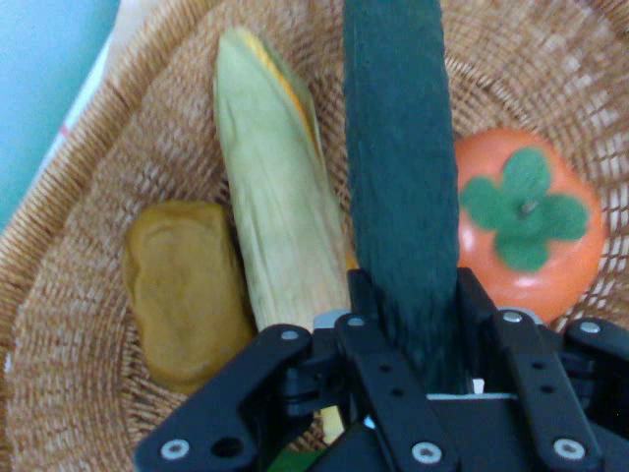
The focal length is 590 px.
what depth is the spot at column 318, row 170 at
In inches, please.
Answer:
11.3 inches
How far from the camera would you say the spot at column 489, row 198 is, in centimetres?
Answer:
24.3 centimetres
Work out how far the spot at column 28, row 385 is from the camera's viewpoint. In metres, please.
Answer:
0.292 metres
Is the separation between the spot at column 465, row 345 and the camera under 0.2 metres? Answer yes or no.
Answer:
Yes
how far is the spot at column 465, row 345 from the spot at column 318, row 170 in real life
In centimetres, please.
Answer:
14.8 centimetres
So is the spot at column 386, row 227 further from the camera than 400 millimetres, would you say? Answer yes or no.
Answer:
No
